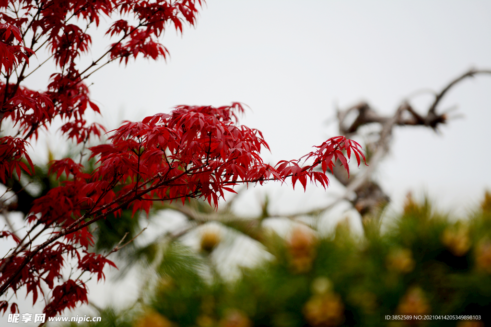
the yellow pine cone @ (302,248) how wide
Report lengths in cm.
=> 3.0
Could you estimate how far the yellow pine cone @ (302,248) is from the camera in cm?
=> 41.3
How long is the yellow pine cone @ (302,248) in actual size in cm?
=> 5.0
